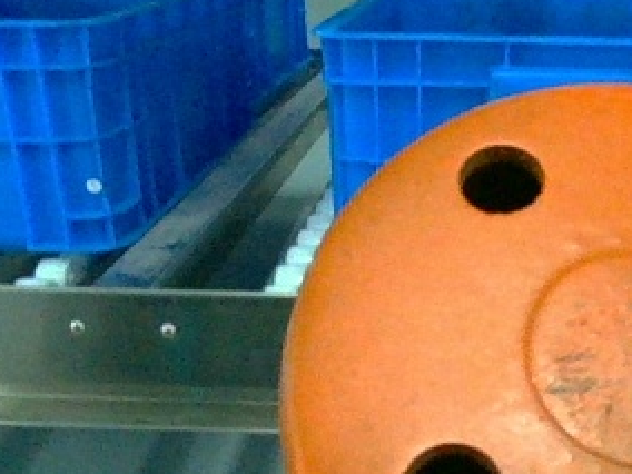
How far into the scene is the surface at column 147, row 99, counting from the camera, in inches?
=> approximately 27.9 in
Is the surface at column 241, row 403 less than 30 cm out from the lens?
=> no
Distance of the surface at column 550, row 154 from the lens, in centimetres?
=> approximately 8.3 cm
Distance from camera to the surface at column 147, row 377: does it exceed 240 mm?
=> yes
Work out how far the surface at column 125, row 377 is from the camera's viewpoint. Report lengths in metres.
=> approximately 0.590 m
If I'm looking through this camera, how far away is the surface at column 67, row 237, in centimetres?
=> approximately 65.6 cm
